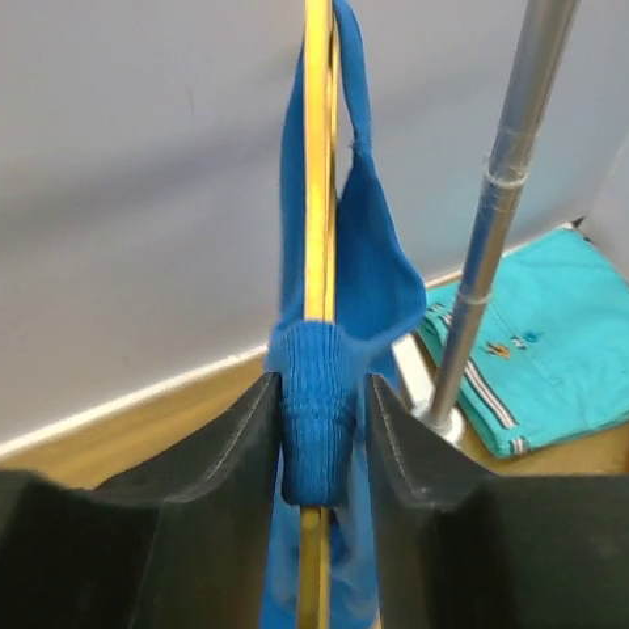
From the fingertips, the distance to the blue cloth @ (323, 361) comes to 10 mm.
